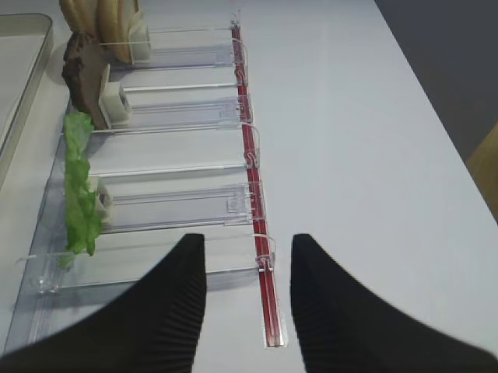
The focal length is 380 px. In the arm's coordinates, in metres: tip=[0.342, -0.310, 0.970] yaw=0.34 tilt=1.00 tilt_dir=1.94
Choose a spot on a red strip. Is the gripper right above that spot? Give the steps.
Red strip: at (267, 281)
Where the gripper would land: (257, 358)
Error right in the image: about 0.008 m
Error up in the image: about 0.056 m
Image right, in the arm's axes = (cos(yaw), sin(yaw)) = (cos(0.34), sin(0.34)) = (0.943, 0.333)
Image up, in the arm's axes = (-sin(yaw), cos(yaw)) = (-0.333, 0.943)
Move = error right * image right + error up * image up = 0.008 * (0.943, 0.333) + 0.056 * (-0.333, 0.943) = (-0.011, 0.055) m
Target = tip + move = (0.342, -0.310) + (-0.011, 0.055) = (0.331, -0.255) m
Distance to move = sqrt((-0.011)^2 + 0.055^2) = 0.056 m
Lined up (within 0.02 m)? 0.056 >= 0.02, so no
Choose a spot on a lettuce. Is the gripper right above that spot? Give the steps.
Lettuce: at (83, 221)
Where the gripper would land: (257, 358)
Error right in the image: about -0.113 m
Error up in the image: about 0.072 m
Image right, in the arm's axes = (cos(yaw), sin(yaw)) = (cos(0.34), sin(0.34)) = (0.943, 0.333)
Image up, in the arm's axes = (-sin(yaw), cos(yaw)) = (-0.333, 0.943)
Move = error right * image right + error up * image up = -0.113 * (0.943, 0.333) + 0.072 * (-0.333, 0.943) = (-0.131, 0.030) m
Target = tip + move = (0.342, -0.310) + (-0.131, 0.030) = (0.211, -0.280) m
Distance to move = sqrt((-0.131)^2 + 0.030^2) = 0.134 m
Lined up (within 0.02 m)? 0.134 >= 0.02, so no
